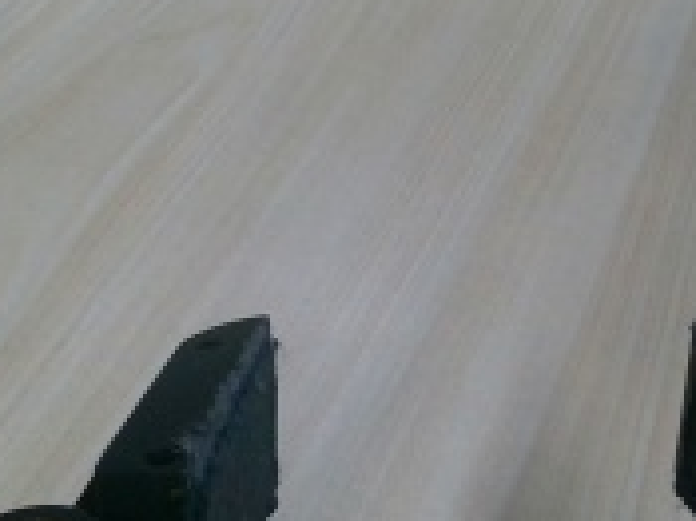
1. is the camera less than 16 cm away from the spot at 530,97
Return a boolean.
false
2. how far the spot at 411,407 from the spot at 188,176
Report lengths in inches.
Straight line: 3.5 in.
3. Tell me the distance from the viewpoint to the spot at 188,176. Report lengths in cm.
I'd estimate 22.5 cm.
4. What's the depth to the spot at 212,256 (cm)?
I'd estimate 20.8 cm.
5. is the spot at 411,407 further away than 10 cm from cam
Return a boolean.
true
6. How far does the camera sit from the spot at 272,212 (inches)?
Roughly 8.5 in from the viewpoint.
